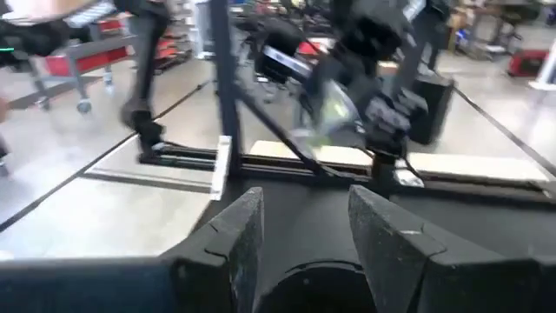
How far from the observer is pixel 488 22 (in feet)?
14.709

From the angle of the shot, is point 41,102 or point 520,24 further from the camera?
point 520,24

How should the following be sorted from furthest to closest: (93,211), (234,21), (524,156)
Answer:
(524,156) > (93,211) > (234,21)

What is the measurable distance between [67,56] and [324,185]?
349.6cm

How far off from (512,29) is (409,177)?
5.426m

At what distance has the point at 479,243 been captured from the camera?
20.11 inches

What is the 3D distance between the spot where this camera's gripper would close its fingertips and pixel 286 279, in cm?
23.9

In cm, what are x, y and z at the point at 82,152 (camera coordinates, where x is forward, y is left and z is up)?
(251.3, 173.8, 2.1)

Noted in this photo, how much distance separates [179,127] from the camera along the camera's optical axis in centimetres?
292.0

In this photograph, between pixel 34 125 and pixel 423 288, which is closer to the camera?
pixel 423 288

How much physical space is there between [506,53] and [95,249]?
5959 millimetres

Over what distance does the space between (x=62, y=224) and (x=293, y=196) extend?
1763 millimetres

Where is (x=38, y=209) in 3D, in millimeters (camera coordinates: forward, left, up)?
(1849, 1573, -358)

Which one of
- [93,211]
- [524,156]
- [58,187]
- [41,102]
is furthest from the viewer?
[41,102]

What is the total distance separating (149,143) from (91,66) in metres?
3.318

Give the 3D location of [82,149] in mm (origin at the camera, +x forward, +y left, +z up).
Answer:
(2562, 1771, 53)

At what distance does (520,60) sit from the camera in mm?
4048

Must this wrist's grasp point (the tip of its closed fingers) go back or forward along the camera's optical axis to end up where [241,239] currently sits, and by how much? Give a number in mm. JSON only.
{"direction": "back", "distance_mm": 36}

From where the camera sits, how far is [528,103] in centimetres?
342.4

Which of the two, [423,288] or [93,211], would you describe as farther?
[93,211]

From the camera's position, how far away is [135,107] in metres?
0.681

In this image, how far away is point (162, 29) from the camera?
0.628 metres

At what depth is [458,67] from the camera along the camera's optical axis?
485.2 cm

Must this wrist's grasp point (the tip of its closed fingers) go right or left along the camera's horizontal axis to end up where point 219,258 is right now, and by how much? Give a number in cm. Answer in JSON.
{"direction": "left", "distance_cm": 2.2}

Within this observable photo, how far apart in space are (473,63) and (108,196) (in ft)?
19.846

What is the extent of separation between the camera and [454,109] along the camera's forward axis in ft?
10.729

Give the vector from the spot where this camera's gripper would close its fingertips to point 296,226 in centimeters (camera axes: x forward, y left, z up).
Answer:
(44.4, -2.8, -12.1)
